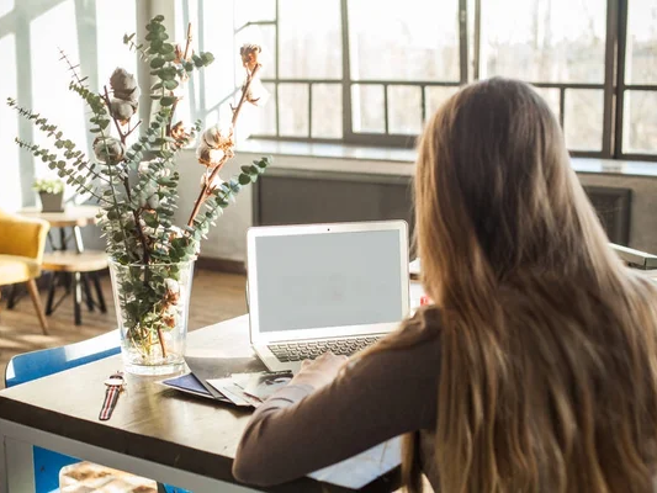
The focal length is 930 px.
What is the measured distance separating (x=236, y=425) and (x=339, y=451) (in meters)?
0.31

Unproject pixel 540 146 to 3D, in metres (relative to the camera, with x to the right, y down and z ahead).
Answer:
(0.25, -0.12, 1.11)

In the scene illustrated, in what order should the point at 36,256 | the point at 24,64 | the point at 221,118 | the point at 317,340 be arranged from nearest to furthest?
the point at 317,340, the point at 36,256, the point at 24,64, the point at 221,118

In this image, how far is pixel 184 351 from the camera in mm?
1735

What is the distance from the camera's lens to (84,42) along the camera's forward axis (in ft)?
19.7

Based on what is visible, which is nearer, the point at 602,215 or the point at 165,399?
the point at 165,399

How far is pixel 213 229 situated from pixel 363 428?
5.38m

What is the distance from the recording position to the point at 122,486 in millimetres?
2949

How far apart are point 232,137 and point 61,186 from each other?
386cm

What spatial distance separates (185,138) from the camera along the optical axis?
1.64 meters

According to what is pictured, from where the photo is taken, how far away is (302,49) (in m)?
6.49

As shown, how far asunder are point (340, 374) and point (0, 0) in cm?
496

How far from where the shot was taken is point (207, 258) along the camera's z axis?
652 centimetres

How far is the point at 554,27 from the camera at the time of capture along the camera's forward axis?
543 cm

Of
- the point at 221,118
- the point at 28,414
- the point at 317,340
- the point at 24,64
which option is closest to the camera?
the point at 28,414

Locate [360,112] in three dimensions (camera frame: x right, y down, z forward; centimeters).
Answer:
(22, -92, 637)

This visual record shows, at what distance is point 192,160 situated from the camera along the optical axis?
636 cm

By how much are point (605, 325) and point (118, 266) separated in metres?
0.87

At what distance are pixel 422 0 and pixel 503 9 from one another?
57 cm

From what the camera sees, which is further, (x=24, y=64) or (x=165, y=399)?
(x=24, y=64)

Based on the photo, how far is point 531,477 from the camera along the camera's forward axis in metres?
1.08

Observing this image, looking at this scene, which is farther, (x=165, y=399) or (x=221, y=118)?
(x=221, y=118)

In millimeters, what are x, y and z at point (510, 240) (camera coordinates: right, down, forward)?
(219, -7, 1112)
